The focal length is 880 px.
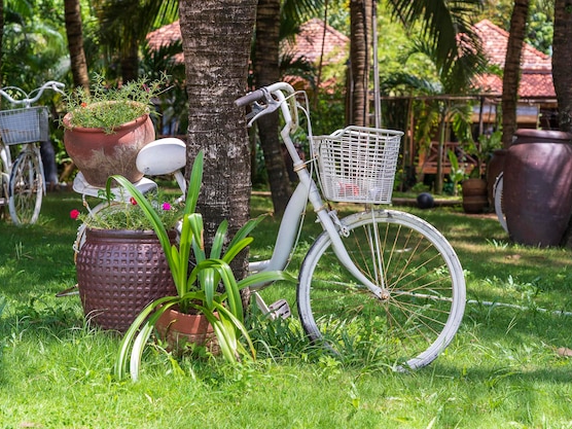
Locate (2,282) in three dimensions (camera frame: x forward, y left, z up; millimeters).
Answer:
(6073, 1951, -467)

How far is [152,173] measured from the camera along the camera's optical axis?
15.7 ft

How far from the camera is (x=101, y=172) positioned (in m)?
4.88

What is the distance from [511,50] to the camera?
13422 mm

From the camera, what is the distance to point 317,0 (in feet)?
48.0

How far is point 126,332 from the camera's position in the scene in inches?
160

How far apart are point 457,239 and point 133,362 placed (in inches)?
269

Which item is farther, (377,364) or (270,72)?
(270,72)

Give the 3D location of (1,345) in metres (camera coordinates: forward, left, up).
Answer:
(4.08, 1.32, -0.60)

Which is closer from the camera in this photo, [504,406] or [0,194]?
[504,406]

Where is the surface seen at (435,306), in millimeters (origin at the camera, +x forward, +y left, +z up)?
(5586, -945, -578)

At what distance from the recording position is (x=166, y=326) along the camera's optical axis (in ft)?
13.2

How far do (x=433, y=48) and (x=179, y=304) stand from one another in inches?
455

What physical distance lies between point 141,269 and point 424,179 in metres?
17.8

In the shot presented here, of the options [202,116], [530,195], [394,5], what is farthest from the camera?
[394,5]

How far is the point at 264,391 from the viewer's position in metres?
3.67

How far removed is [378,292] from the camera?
428 cm

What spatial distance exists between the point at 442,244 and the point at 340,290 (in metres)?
2.15

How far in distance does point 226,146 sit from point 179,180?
589 mm

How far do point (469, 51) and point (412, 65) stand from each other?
10296 mm

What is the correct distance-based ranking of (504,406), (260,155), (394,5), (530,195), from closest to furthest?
(504,406) → (530,195) → (394,5) → (260,155)

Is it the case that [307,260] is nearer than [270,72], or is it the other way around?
[307,260]

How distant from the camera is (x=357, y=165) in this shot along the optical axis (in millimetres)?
4060
